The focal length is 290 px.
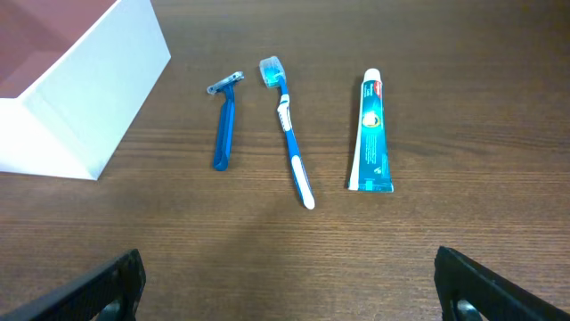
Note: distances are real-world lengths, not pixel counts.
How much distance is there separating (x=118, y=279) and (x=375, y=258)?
0.580ft

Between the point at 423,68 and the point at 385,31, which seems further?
the point at 385,31

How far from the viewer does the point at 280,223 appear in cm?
23.0

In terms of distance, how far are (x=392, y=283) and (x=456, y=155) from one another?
138 millimetres

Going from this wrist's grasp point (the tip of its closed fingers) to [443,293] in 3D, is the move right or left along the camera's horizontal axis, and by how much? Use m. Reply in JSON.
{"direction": "right", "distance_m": 0.051}

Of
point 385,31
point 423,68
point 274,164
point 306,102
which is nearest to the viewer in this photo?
point 274,164

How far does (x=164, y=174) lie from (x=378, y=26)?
0.347 meters

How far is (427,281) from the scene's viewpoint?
199mm

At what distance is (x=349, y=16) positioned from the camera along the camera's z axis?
1.396 feet

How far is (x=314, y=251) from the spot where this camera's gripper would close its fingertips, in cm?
12.7

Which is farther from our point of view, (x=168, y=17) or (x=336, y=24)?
(x=168, y=17)

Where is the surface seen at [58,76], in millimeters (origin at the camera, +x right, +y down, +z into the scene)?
(-164, -61, 209)

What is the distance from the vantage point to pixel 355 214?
0.232 metres

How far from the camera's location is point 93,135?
25.1cm

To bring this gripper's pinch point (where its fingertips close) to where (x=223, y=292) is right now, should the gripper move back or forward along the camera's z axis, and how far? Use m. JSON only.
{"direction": "forward", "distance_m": 0.106}

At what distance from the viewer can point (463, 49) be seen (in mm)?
365

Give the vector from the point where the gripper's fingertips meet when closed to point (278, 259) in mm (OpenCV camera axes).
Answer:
(-3, 39, 118)

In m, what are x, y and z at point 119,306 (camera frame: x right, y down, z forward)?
(-0.047, 0.043, 0.083)

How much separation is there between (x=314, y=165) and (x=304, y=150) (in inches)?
0.78

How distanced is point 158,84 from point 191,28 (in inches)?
5.06

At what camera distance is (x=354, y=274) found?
204 millimetres

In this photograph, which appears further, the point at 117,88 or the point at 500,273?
the point at 117,88

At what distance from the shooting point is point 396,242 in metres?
0.217

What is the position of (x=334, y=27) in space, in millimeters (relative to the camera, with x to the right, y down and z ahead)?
(74, -188, 409)

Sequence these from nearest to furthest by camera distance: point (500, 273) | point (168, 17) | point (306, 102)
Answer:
1. point (500, 273)
2. point (306, 102)
3. point (168, 17)

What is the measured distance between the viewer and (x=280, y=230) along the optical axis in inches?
8.92

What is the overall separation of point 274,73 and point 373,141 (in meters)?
0.138
